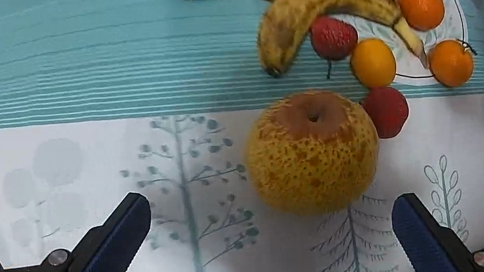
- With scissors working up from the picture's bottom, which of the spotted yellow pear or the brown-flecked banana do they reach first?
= the spotted yellow pear
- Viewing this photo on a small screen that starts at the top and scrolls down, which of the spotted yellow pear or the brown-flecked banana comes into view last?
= the spotted yellow pear
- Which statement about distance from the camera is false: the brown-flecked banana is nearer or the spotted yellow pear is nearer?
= the brown-flecked banana is nearer
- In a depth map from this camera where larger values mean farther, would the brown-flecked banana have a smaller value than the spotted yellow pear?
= no
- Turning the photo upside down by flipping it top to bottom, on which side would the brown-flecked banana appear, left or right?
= right
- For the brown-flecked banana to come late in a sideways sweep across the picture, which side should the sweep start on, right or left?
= left
